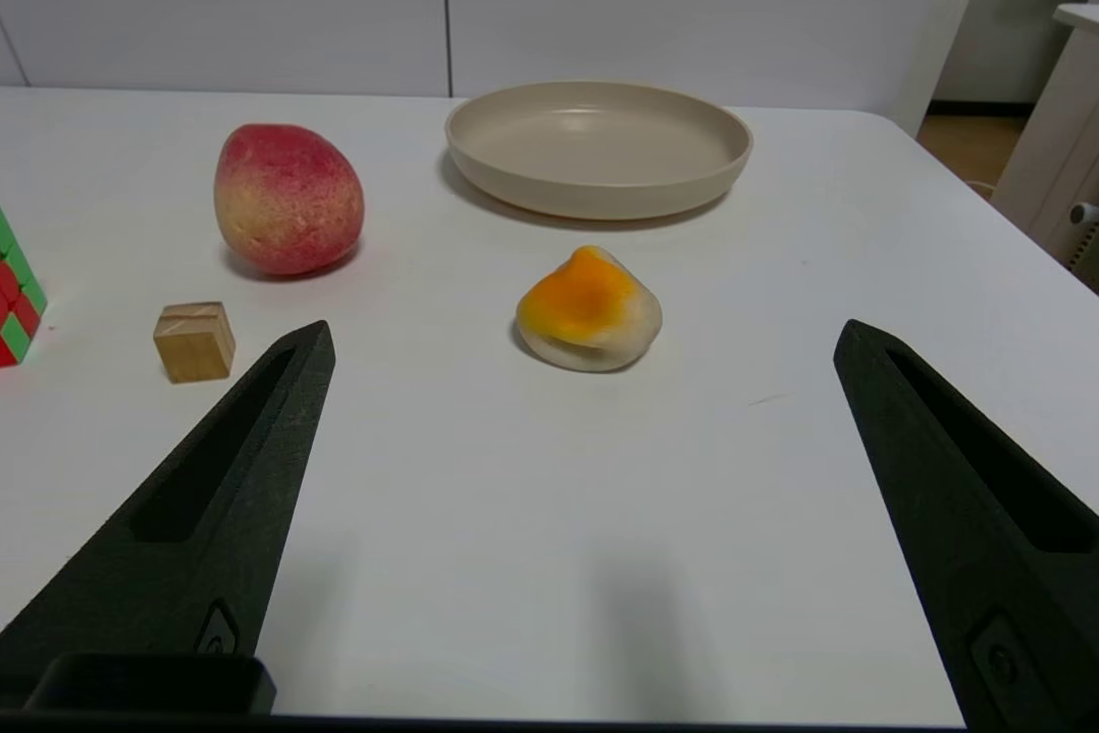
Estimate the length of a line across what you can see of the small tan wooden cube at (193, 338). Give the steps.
Physical span ≈ 3.3 cm
Opposite edges: (190, 304), (197, 380)
Apparent span = √((197 - 190)² + (380 - 304)²) = 76 px
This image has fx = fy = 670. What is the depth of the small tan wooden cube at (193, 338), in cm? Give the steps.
Depth = focal length · physical span / apparent span = 670 · 3.3 / 76 = 29.1 cm
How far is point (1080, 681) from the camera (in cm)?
6.7
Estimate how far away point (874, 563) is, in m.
0.23
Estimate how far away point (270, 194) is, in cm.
31.9
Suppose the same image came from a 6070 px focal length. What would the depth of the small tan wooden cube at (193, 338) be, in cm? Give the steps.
Depth = focal length · physical span / apparent span = 6070 · 3.3 / 76 = 263.6 cm
